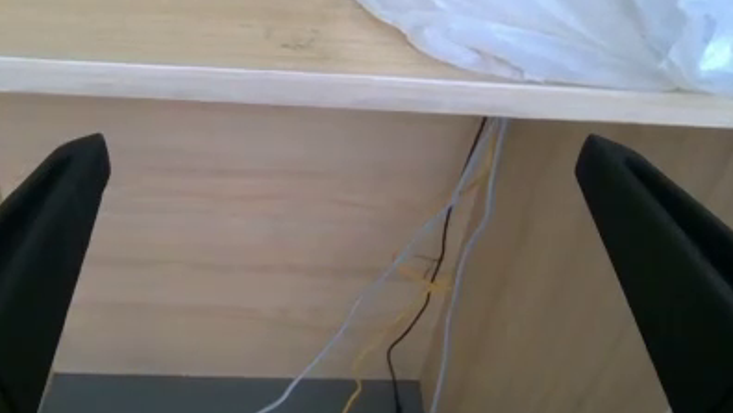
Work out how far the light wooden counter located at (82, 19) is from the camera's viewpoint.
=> around 31.8 centimeters
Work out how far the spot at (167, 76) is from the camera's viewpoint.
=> around 29.1 centimeters
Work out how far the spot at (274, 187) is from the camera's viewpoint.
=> around 88.8 centimeters
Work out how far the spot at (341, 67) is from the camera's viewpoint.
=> around 30.7 centimeters
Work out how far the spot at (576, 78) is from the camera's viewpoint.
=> around 30.1 centimeters
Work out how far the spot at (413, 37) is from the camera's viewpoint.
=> around 32.2 centimeters
